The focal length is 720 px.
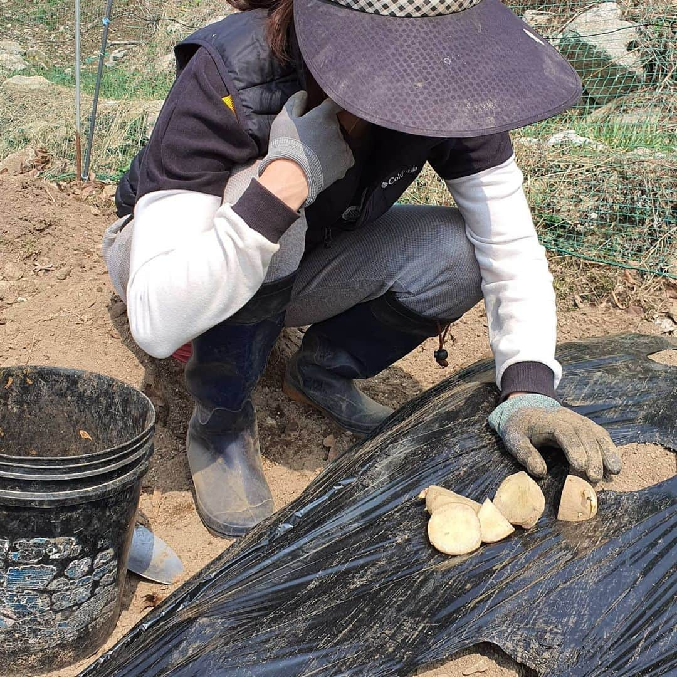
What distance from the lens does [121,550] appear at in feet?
4.33

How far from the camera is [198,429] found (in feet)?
5.79

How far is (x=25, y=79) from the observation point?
5.18m

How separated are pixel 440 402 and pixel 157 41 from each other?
585cm

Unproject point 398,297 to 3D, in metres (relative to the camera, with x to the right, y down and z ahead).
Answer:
(0.14, -0.10, 1.71)

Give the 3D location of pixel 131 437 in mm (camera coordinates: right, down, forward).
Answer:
(-419, 201, 1450)

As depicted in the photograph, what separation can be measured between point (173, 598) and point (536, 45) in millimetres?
1069

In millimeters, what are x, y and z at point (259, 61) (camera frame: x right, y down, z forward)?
(-141, -491, 1271)

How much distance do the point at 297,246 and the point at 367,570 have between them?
25.7 inches

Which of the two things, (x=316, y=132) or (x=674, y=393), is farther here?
(x=674, y=393)

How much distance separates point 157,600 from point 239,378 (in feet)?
1.65

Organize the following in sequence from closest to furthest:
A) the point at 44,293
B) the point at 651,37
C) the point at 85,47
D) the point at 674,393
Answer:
the point at 674,393
the point at 44,293
the point at 651,37
the point at 85,47

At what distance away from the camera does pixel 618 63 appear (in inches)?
159

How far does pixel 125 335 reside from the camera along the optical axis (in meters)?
2.22

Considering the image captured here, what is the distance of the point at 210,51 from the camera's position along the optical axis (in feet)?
4.22

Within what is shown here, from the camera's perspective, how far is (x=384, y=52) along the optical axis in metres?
1.01

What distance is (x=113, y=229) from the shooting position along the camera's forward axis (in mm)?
1634

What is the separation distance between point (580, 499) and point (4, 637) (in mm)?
1013

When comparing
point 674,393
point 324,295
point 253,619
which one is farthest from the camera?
point 324,295

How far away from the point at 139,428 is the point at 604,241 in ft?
7.04

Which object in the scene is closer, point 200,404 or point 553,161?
point 200,404

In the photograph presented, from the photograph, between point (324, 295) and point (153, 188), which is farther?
point (324, 295)

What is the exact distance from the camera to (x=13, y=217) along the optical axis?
2.56 meters
